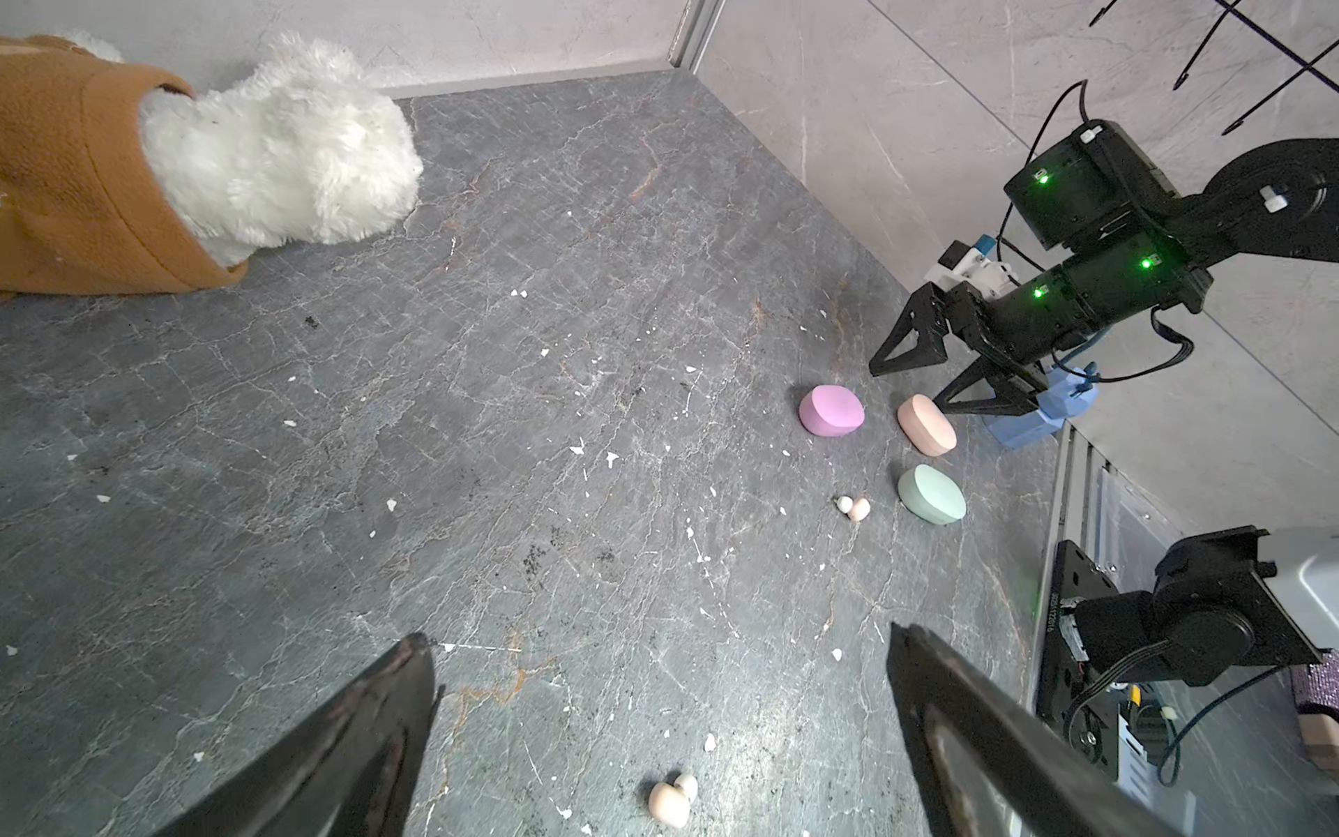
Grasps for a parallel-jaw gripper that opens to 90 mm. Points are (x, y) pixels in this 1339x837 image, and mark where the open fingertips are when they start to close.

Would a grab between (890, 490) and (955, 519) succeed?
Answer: Yes

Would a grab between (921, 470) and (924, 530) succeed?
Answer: Yes

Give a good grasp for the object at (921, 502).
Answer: [[884, 474], [960, 526]]

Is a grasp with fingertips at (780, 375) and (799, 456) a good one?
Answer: No

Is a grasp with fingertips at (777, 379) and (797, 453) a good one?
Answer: No

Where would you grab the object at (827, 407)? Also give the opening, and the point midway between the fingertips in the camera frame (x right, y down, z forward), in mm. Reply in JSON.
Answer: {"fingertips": [[817, 382], [856, 451]], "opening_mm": 69, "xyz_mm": [157, 17, 440]}

